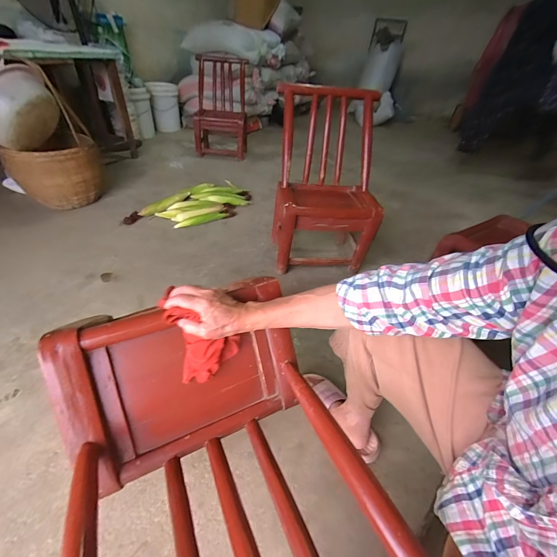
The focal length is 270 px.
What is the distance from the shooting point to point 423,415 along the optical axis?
0.45 meters

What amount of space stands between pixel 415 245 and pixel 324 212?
2.728 ft

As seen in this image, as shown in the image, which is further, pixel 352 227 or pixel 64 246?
pixel 64 246

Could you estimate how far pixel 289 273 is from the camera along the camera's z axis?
1150 millimetres

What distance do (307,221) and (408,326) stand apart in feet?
2.42

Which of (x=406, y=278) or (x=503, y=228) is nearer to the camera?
(x=406, y=278)

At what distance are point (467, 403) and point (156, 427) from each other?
0.49m

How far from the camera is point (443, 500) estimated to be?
13.87 inches

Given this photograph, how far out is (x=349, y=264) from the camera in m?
1.17

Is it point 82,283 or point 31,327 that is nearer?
point 31,327

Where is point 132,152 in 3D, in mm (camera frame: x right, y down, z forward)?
(-1278, -1099, 2353)

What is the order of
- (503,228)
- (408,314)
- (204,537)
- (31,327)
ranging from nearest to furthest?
(408,314)
(204,537)
(31,327)
(503,228)

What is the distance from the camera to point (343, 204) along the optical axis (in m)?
1.07

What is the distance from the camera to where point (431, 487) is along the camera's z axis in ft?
2.09

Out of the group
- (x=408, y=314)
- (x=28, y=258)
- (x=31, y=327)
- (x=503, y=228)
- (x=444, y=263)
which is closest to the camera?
(x=444, y=263)

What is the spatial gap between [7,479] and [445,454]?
0.86m

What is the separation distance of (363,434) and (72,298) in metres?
1.06

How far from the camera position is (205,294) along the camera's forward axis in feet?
1.40

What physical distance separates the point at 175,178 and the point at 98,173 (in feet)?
1.77

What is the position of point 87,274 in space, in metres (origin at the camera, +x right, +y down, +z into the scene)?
(-0.780, -0.018, 1.095)

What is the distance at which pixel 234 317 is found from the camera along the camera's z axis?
420 mm

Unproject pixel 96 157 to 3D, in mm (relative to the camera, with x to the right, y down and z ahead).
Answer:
(-1019, -679, 1503)

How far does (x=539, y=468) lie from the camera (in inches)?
9.37
